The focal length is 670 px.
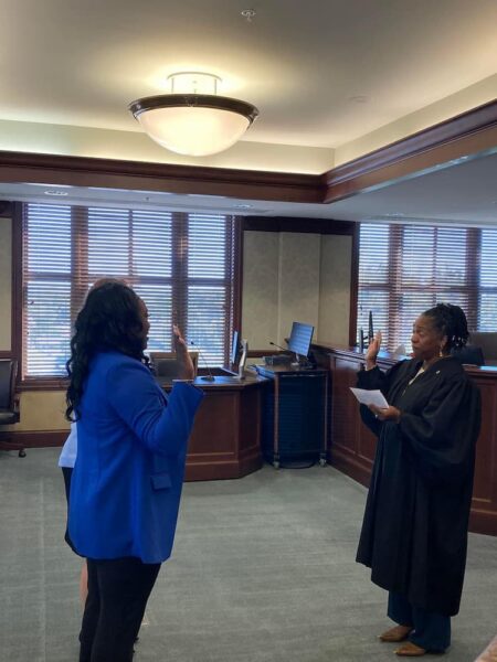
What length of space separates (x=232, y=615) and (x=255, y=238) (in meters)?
4.63

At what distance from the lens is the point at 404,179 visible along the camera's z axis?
4863mm

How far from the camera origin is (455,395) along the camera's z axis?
8.91 feet

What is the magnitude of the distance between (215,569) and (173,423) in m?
2.30

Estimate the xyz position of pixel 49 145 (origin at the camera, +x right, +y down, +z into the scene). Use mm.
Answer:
(-1620, -1512, 5457)

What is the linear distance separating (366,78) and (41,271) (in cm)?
402

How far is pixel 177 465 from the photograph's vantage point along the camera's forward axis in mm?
2002

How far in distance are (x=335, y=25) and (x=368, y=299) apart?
485 cm

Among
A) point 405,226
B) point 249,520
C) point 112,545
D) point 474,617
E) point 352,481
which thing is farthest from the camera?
point 405,226

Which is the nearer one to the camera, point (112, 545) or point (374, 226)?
point (112, 545)

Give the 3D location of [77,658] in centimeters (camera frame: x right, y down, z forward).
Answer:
(-72, 138, 284)

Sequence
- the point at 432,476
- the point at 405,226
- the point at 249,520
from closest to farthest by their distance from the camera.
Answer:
the point at 432,476, the point at 249,520, the point at 405,226

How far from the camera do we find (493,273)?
8602 millimetres

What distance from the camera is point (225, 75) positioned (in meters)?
4.12

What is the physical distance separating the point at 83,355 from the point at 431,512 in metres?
1.63

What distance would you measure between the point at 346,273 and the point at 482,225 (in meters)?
1.99

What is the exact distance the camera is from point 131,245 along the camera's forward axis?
709cm

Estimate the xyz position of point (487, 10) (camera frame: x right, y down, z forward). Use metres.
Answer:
(1.10, -1.48, 3.10)

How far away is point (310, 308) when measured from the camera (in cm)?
739

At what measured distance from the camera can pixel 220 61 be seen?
3861 mm

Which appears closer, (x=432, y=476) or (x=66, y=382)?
(x=432, y=476)

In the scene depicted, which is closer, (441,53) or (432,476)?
(432,476)

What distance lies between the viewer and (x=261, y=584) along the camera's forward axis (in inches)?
144
